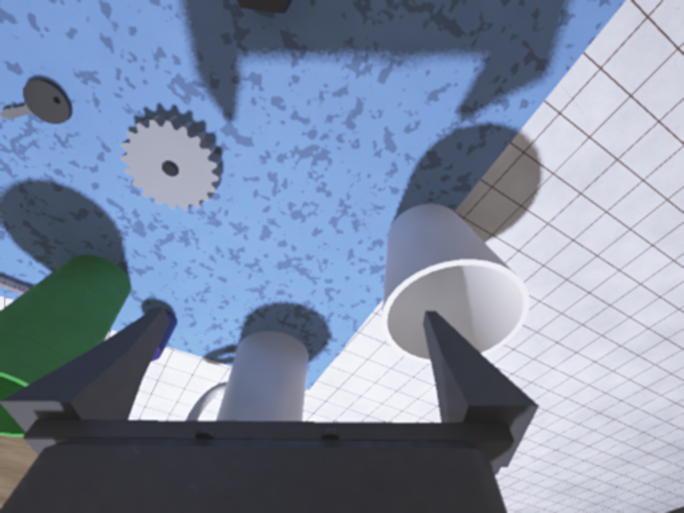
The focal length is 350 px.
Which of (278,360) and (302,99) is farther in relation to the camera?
(278,360)

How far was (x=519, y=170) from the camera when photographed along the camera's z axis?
0.23 m

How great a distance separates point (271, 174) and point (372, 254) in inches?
3.62

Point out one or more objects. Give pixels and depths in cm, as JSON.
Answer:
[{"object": "cup", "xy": [446, 290], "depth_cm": 24.5}, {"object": "mug", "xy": [262, 381], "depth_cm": 26.9}, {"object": "gear", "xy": [179, 148], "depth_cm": 20.4}, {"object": "key", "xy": [43, 103], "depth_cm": 19.7}]

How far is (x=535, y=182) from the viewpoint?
9.03 inches

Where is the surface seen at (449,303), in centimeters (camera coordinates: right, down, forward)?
(7.2, 3.2, 23.7)

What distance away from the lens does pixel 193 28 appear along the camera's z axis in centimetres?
18.0

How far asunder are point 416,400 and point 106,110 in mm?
361

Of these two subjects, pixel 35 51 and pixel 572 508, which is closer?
pixel 35 51

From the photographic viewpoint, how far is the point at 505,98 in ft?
0.65

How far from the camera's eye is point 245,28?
0.590ft

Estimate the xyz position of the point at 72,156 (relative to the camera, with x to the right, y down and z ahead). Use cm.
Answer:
(-16.7, -6.2, 21.9)

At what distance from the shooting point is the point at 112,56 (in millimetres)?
187

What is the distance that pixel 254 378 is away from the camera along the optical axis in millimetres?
271

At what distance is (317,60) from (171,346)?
0.886ft

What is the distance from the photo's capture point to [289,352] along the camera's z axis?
0.983 feet

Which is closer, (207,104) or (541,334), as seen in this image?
(207,104)

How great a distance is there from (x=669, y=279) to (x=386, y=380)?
249 mm
